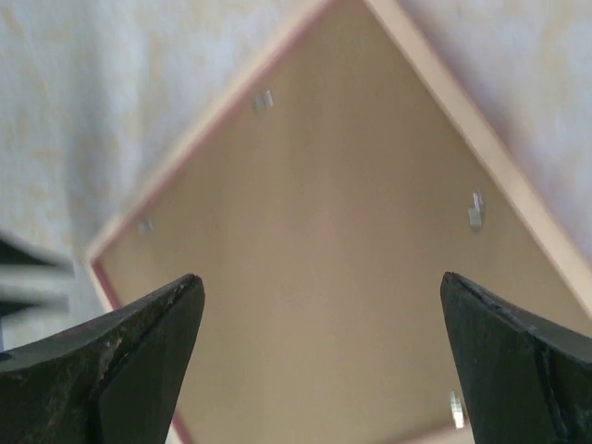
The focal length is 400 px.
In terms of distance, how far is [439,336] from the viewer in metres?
0.287

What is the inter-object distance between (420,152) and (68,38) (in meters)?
0.430

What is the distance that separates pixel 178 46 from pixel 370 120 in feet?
0.692

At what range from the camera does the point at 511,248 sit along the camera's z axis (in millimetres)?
253

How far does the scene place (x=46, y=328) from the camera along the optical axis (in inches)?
23.41

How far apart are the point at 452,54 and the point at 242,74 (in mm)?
178

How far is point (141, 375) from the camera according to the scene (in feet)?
0.336

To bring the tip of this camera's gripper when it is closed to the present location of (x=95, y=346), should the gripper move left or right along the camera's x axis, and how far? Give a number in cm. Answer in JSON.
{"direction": "left", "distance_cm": 5.0}

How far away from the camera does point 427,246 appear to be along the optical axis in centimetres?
28.3

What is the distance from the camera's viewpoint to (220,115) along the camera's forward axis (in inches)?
14.66

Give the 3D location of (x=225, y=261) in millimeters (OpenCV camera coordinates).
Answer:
(-67, 38, 392)

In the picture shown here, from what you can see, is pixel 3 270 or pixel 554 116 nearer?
pixel 554 116

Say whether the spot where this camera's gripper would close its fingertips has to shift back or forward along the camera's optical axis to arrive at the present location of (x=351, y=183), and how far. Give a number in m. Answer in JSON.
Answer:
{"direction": "forward", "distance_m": 0.161}

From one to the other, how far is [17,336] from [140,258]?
0.339m

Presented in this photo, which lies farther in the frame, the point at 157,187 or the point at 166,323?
the point at 157,187

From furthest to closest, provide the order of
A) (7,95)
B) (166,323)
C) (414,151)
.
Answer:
1. (7,95)
2. (414,151)
3. (166,323)

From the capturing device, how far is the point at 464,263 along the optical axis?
0.270 meters

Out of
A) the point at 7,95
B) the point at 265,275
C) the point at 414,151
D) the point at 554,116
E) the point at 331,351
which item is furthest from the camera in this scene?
the point at 7,95

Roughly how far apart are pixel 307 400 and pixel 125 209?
0.940ft

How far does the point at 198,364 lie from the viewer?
17.00 inches

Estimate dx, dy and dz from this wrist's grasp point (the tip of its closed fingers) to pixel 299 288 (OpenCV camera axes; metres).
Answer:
(-0.006, 0.036, 0.201)

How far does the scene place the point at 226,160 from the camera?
37.6 cm

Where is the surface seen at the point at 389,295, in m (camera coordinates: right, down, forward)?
(0.073, 0.057, 0.304)

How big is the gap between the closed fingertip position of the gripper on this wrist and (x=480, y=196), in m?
0.164

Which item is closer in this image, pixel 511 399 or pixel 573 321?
pixel 511 399

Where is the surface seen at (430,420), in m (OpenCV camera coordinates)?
(0.104, 0.154, 0.298)

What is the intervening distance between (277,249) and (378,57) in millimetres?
177
